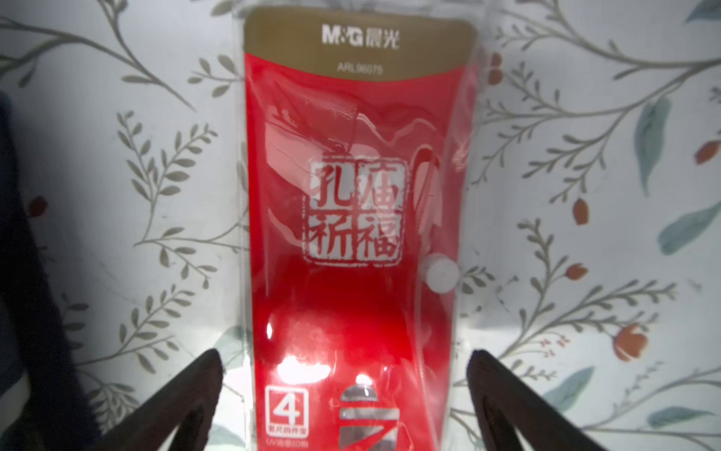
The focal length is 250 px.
Q1. How far back from the lens is the spot at pixel x=234, y=294 in mm? Use a full sentence.
A1. From where the picture was taken, the spot at pixel x=234, y=294 is about 103 mm away.

Q2. how far the spot at pixel x=234, y=294 from the spot at pixel x=435, y=279
Report lengths in mm. Use a full sentence.
A2. Measured point to point, the spot at pixel x=234, y=294 and the spot at pixel x=435, y=279 are 80 mm apart.

Q3. What's the distance from my viewpoint to the spot at pixel x=392, y=256 in mm? Use a full sentence.
A3. From the look of it, the spot at pixel x=392, y=256 is 91 mm from the camera.

Q4. When you look at this picture and think about how far things are from the camera, which would you say is nearer, the spot at pixel x=473, y=80 or the spot at pixel x=588, y=403? Use a full sentence.
A4. Comparing the spot at pixel x=473, y=80 with the spot at pixel x=588, y=403, the nearer to the camera is the spot at pixel x=473, y=80.

